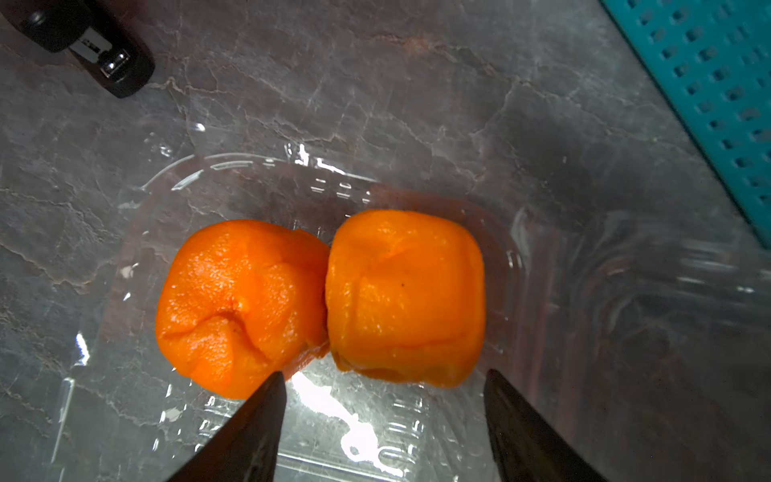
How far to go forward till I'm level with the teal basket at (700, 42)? about 9cm
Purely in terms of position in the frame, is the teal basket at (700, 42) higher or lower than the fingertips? higher
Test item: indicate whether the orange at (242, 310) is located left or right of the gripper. left
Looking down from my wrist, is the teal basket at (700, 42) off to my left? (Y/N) N
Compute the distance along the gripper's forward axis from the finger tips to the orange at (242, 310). about 2cm
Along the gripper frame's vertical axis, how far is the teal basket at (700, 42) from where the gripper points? up 11cm
